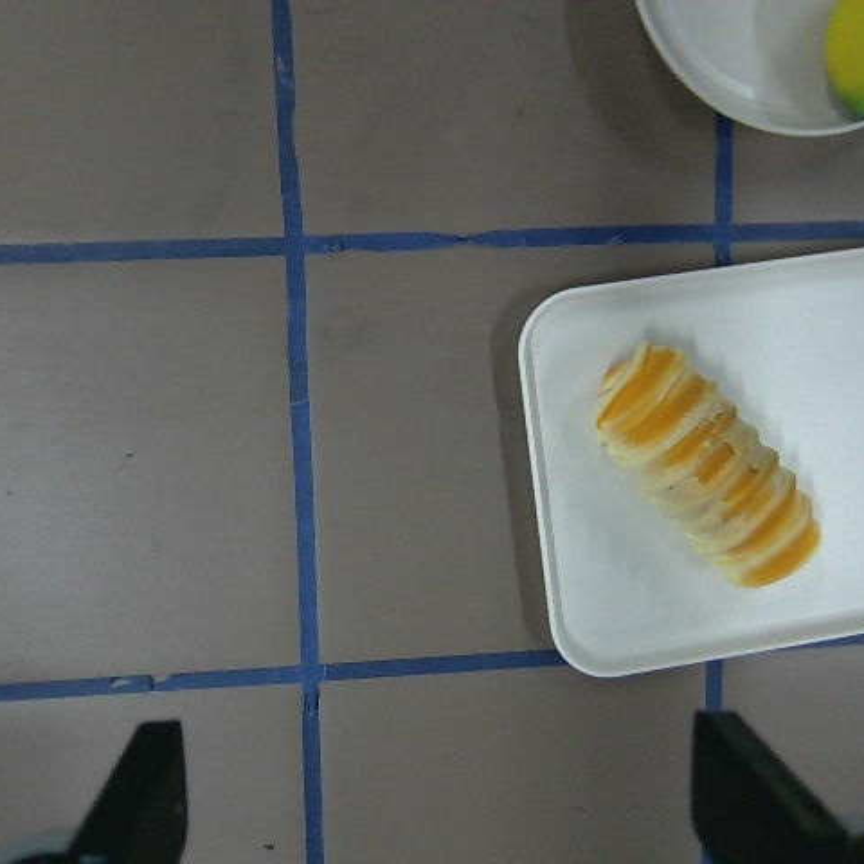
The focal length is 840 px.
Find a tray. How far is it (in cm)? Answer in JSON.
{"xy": [821, 342], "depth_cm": 47.5}
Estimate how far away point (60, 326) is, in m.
0.443
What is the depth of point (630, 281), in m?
0.451
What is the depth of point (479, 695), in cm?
48.6
